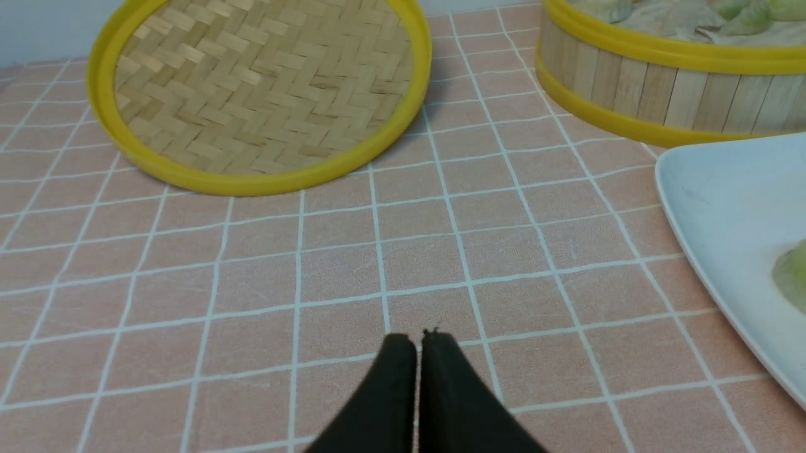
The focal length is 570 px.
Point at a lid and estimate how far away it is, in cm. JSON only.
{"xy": [258, 94], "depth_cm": 45.4}
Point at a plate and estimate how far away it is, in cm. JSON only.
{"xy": [724, 201], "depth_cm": 33.5}
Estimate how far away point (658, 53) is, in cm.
35.7
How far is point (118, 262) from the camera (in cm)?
34.6
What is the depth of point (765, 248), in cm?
30.7
